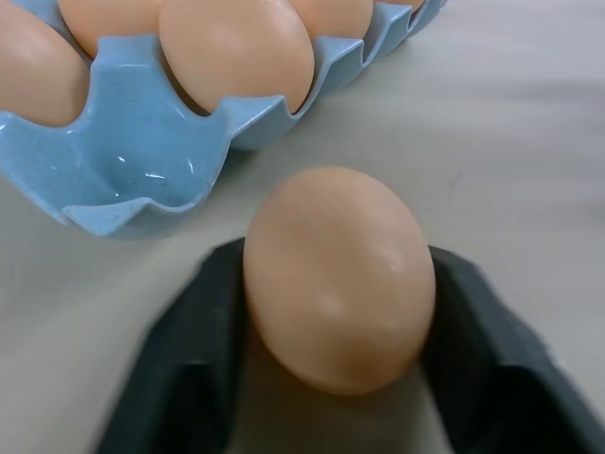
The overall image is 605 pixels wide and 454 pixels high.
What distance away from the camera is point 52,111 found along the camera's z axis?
3.65 inches

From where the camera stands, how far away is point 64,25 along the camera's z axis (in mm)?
111

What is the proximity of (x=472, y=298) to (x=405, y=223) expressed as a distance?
20 mm

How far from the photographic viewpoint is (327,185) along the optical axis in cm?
8.0

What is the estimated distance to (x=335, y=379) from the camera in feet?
0.227

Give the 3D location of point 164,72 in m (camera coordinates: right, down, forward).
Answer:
(-0.039, -0.044, 0.104)

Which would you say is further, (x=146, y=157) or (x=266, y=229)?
(x=146, y=157)

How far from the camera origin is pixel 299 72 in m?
0.107

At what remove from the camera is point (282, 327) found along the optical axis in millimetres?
70

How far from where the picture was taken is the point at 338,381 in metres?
0.069

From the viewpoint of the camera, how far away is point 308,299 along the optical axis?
0.222 feet

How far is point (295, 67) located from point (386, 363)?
0.082 m

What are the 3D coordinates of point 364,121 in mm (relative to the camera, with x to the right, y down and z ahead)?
(25, -43, 150)

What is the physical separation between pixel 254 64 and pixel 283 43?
0.010m

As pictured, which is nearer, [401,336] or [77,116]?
[401,336]

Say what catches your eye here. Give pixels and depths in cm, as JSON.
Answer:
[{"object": "vacant cup", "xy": [142, 179], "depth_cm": 10.3}]
